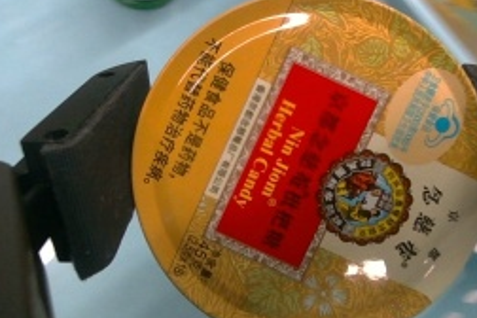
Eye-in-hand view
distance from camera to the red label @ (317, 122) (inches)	2.9
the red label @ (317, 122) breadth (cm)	1.3
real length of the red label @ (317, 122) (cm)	3.3
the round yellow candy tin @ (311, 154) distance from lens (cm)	7.3
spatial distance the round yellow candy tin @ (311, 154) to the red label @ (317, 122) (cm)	0.6
